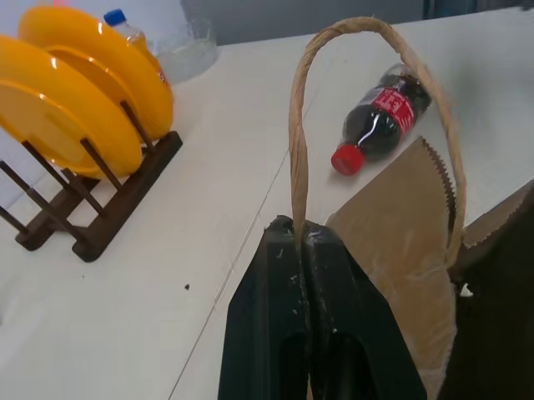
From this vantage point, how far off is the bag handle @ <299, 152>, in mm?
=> Approx. 92mm
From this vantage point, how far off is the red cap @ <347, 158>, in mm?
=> Approx. 317mm
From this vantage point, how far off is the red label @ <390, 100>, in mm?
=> Approx. 320mm
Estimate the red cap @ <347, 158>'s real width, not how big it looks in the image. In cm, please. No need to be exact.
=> Approx. 3cm
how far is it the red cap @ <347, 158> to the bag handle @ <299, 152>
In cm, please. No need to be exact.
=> Approx. 24cm
